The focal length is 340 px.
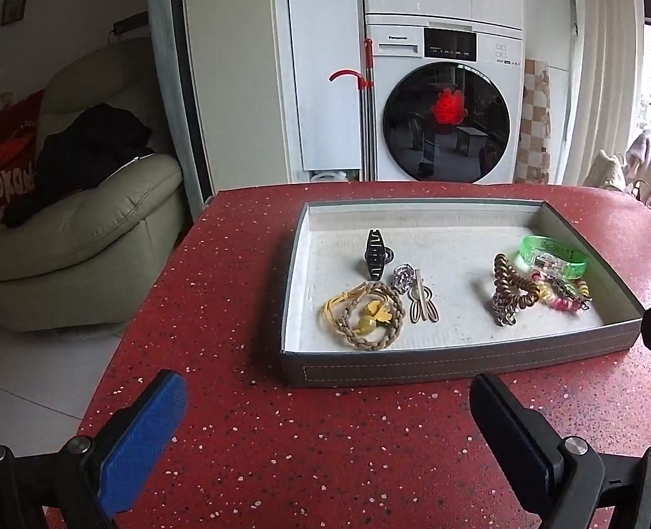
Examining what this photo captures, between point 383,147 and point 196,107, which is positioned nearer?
point 196,107

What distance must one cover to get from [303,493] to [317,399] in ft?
0.215

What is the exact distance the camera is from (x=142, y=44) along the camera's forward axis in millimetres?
1083

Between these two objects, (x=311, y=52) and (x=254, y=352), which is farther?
(x=311, y=52)

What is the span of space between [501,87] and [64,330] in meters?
1.917

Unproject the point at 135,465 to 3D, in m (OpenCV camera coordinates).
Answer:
(-0.050, 0.052, 0.068)

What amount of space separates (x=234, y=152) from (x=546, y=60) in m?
1.355

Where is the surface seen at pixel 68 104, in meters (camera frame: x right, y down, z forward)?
(-1.124, -0.710, 1.064)

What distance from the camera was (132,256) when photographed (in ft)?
2.704

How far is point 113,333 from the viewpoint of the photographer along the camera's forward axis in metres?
1.022

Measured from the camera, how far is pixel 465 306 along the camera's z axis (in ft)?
0.866

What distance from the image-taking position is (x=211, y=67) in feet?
2.718

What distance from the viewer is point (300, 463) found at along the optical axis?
174 millimetres

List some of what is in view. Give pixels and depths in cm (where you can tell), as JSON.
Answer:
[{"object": "red-handled mop", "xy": [366, 112], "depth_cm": 97.9}, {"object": "green bangle", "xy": [557, 251]}, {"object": "pale green armchair", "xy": [70, 222], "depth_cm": 74.1}, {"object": "brown coil tie", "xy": [516, 283]}, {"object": "grey tray", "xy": [457, 372], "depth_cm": 20.5}, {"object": "pink-yellow bead bracelet", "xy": [565, 297]}]

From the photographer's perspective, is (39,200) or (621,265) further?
(39,200)

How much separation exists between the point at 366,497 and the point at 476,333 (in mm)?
147

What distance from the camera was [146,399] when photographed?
0.084 metres

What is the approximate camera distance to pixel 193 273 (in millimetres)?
343
